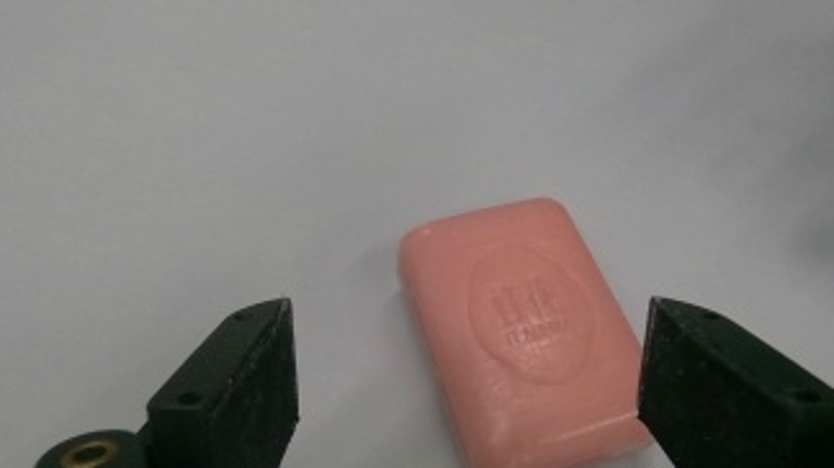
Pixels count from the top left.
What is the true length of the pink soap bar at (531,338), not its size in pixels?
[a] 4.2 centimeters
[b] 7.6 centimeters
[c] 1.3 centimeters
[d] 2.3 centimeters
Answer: b
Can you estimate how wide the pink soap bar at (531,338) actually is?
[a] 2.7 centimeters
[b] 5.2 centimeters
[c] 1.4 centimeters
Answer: b
